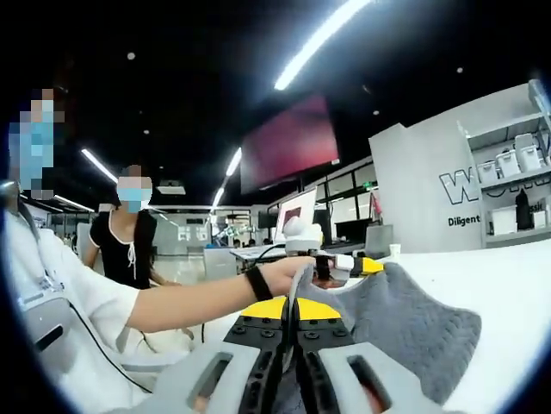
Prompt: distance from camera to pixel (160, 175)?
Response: 3.75 m

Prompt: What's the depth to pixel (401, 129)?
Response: 2.28 m

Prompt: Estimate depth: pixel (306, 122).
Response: 0.69 m

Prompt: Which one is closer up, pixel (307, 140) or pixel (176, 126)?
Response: pixel (307, 140)

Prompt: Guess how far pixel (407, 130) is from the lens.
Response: 2.20 m

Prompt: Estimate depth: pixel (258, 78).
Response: 1.74 m

